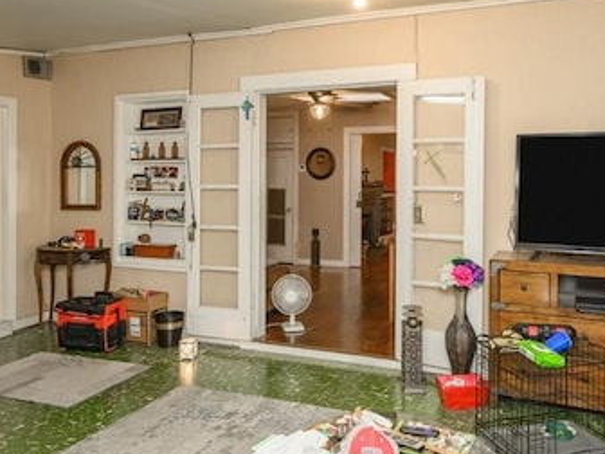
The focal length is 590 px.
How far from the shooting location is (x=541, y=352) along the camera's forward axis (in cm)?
287

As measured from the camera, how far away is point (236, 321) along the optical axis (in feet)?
16.7

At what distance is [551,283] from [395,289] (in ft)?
4.45

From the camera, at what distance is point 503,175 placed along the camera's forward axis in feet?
13.1

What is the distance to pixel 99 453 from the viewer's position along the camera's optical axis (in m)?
3.15

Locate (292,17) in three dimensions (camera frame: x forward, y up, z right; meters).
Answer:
(4.46, 1.62, -0.07)

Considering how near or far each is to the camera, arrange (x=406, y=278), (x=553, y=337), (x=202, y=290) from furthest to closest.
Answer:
(x=202, y=290) → (x=406, y=278) → (x=553, y=337)

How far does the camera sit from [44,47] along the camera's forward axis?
5.55 metres

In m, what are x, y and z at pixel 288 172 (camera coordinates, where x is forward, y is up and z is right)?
(9.30, 0.88, -0.19)

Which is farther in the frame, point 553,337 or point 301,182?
point 301,182

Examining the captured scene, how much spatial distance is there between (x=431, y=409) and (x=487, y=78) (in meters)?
2.27

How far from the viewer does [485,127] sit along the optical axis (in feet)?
13.2

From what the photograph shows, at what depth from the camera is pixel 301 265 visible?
9.34 metres

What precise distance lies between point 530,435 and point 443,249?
1526mm

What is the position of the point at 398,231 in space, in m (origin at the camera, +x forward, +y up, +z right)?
(4.38, -0.03, 0.74)

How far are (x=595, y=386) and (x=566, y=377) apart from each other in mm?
158

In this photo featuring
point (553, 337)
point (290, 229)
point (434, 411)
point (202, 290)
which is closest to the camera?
point (553, 337)

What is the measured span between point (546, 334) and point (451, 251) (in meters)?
1.15

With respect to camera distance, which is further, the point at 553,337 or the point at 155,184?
the point at 155,184

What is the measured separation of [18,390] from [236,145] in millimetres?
2402

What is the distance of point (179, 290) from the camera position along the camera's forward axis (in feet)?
17.9

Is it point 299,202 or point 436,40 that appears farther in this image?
point 299,202

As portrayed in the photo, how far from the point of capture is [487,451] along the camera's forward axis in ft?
9.94
